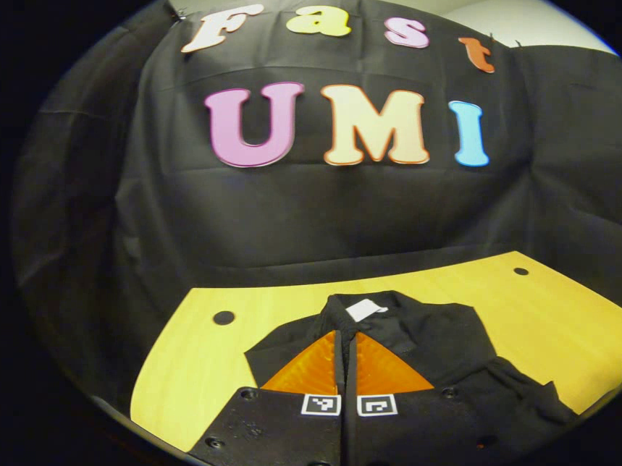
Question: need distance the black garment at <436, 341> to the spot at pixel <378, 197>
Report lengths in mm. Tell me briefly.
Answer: Approximately 488 mm.

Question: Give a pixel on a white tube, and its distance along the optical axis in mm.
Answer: I can't answer that: there isn't a white tube in the photo.

